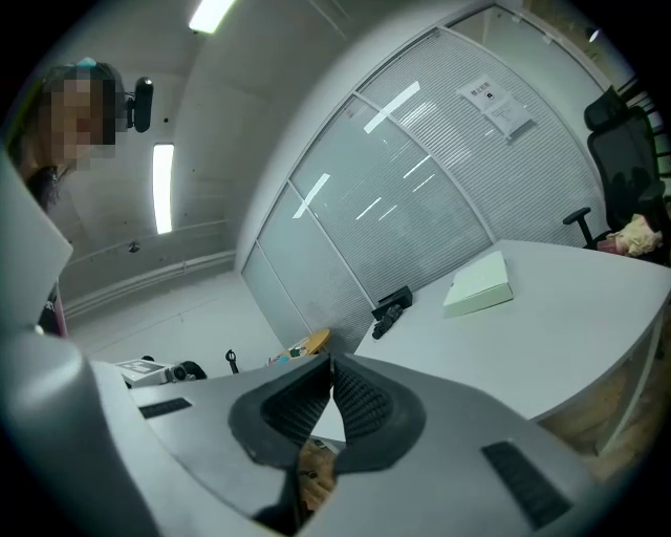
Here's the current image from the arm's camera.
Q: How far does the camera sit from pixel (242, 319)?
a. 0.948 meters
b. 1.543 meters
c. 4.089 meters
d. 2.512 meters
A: d. 2.512 meters
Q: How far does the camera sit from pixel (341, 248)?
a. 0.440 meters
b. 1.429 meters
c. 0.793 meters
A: b. 1.429 meters
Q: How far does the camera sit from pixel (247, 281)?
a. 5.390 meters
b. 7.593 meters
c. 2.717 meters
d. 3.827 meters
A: c. 2.717 meters
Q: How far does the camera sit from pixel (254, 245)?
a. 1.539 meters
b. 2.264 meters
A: b. 2.264 meters
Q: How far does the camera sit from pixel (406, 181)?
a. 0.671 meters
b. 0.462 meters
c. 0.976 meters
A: c. 0.976 meters
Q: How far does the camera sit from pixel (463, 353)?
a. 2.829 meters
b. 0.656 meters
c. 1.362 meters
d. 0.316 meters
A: d. 0.316 meters
